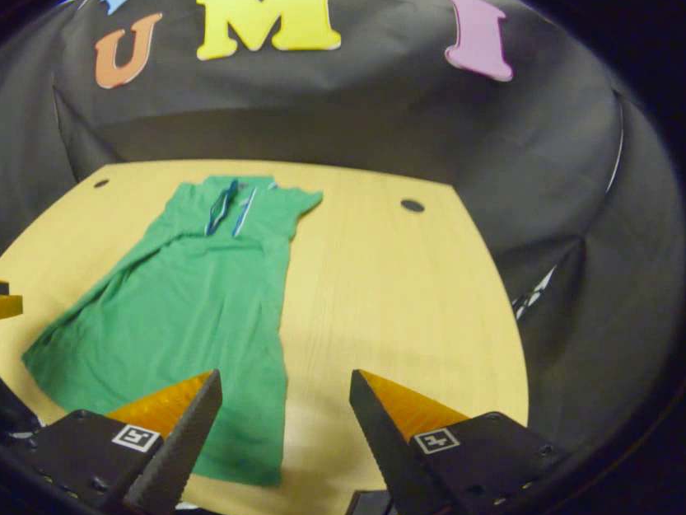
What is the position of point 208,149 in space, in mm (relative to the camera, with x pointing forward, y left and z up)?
(576, 340, 331)

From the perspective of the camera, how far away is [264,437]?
181 mm

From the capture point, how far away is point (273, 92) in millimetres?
452

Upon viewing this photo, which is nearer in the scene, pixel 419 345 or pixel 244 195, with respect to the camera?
pixel 419 345

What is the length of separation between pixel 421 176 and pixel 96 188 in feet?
2.921

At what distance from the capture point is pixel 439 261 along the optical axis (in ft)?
1.351

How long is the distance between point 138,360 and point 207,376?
176mm

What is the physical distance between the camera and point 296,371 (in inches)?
9.63

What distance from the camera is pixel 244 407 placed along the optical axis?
0.660 ft

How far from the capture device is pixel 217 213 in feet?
1.305

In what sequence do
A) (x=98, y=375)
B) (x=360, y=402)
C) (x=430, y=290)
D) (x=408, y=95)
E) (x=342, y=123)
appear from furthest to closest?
(x=342, y=123), (x=408, y=95), (x=430, y=290), (x=98, y=375), (x=360, y=402)

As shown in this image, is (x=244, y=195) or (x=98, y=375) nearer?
(x=98, y=375)

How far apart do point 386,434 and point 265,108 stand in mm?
636

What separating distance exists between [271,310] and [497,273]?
38.3 cm

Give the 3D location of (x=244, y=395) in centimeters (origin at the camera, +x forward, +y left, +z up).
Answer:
(21.1, 9.0, -15.4)

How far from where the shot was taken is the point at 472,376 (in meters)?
0.260

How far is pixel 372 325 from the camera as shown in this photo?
0.303 m
